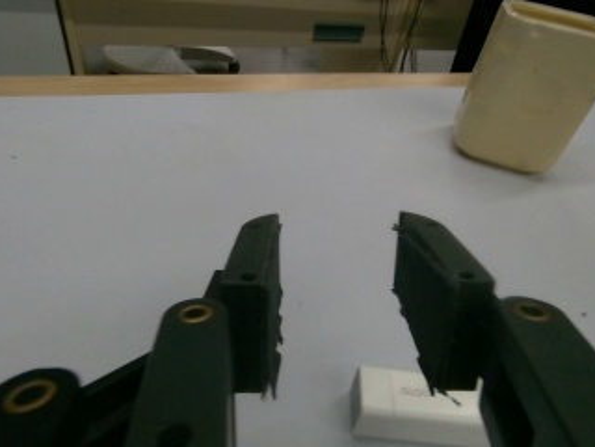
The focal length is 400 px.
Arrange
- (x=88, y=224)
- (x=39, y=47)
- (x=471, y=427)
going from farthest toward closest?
(x=39, y=47) > (x=88, y=224) > (x=471, y=427)

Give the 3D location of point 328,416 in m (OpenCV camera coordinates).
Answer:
(0.012, 0.072, 0.151)

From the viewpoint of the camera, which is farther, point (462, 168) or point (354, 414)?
point (462, 168)

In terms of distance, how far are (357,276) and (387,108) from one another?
0.767ft

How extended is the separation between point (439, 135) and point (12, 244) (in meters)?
0.33

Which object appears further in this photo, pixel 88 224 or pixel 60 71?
pixel 60 71

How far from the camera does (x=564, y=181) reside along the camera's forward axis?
1.087 feet

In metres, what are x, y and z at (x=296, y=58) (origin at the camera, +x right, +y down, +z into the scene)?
(-0.004, -0.840, 2.048)

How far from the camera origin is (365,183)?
28.1 centimetres

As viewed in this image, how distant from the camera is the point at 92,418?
62 mm

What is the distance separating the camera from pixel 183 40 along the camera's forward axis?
4.178 feet

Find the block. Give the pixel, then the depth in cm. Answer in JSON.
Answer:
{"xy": [406, 406], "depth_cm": 14.2}

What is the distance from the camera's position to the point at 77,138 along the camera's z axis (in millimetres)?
269

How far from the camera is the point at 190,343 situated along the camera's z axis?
0.205ft

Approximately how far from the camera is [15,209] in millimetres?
209

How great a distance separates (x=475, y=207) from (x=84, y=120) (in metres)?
0.28

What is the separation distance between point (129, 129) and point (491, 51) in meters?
0.27

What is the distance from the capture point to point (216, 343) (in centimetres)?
6.3
